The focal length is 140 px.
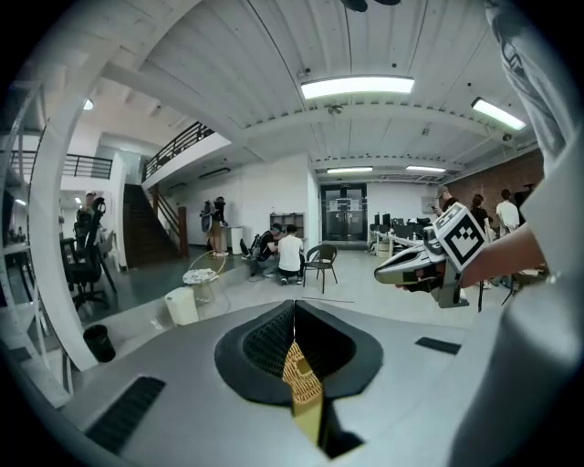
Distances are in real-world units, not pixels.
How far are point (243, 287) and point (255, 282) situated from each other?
286 millimetres

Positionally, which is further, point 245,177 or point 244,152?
point 245,177

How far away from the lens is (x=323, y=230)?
17.235ft

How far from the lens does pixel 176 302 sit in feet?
3.261

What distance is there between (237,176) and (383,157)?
4.173 metres

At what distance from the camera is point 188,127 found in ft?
9.699

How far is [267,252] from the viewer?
255.8cm

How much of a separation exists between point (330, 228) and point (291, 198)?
2525 mm

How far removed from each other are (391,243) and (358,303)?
78.93 inches

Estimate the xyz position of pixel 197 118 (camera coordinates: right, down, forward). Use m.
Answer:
(-1.358, -1.652, 1.408)

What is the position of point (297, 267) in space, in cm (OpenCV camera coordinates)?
(8.4, 57.2, 218.4)

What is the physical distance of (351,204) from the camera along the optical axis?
4879 mm

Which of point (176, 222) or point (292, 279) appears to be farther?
point (176, 222)

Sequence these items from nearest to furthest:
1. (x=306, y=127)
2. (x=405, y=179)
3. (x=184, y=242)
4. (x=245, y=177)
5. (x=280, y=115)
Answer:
(x=280, y=115)
(x=306, y=127)
(x=184, y=242)
(x=245, y=177)
(x=405, y=179)

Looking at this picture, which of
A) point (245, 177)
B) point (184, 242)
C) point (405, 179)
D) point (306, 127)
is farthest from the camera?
point (405, 179)

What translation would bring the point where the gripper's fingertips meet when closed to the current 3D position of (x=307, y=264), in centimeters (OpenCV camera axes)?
(25.3, 49.1, 221.1)

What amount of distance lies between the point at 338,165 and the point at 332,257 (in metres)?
2.756

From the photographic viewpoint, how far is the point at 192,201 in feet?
14.099

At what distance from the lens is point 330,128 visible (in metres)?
2.218

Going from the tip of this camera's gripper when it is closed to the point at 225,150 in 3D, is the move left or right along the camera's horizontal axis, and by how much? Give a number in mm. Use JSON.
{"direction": "left", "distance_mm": 1372}

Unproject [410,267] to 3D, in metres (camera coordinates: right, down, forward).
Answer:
(0.195, 0.058, 0.183)

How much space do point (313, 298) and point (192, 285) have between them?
1.575 metres

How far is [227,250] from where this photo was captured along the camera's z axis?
385.4cm

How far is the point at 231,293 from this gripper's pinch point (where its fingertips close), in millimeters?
2286

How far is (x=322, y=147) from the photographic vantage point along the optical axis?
2956 mm

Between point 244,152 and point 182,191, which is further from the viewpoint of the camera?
point 182,191

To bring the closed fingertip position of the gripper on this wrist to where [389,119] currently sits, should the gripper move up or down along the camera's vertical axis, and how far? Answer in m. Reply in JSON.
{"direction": "up", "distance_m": 2.021}
